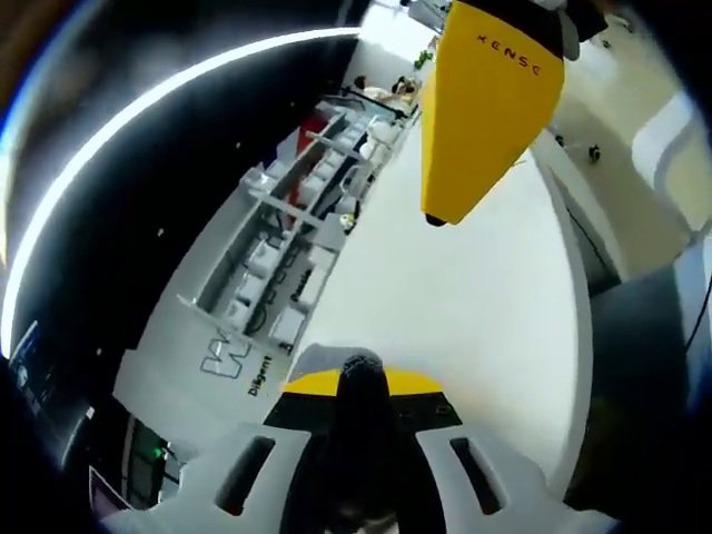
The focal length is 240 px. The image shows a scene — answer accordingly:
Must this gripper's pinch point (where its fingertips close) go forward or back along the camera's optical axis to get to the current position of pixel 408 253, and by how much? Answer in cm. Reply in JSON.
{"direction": "forward", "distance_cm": 14.3}

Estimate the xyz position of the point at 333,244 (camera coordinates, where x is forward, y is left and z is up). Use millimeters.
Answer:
(2344, 277, 222)

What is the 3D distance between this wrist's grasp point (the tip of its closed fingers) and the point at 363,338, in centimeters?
15.4

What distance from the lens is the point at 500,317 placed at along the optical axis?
9.7cm

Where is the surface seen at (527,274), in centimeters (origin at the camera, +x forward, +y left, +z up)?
(9.0, -7.8, -0.4)

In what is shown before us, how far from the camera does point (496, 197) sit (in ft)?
0.457

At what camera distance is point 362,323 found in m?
0.308

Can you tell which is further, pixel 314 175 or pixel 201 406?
pixel 314 175

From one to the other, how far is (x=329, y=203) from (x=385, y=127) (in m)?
2.811

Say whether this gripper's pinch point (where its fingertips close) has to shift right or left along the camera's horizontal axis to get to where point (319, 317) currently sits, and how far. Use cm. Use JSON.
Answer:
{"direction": "left", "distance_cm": 14.4}

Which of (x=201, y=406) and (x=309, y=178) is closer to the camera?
(x=201, y=406)

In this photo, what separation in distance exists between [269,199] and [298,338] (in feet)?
5.285

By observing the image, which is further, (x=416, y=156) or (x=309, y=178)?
(x=309, y=178)

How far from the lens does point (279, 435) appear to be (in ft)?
0.170

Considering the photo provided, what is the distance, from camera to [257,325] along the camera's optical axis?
2.609 m

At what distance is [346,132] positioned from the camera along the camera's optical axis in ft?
11.094

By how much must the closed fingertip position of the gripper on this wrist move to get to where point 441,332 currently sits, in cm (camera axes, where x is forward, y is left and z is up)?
(1.4, -5.3, 0.9)

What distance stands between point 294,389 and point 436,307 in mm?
112

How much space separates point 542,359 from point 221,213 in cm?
372.7

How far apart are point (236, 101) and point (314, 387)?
348.0 cm

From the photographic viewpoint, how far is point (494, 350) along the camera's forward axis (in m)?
0.090

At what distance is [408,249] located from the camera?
272 mm

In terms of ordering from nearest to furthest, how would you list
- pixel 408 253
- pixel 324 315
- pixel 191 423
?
pixel 408 253 < pixel 324 315 < pixel 191 423

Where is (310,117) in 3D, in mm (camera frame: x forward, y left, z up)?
(4299, 1082, 3232)

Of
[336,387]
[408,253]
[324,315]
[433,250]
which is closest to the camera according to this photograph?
[336,387]

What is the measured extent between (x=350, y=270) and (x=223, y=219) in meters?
3.155

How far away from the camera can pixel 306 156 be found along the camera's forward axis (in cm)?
321.6
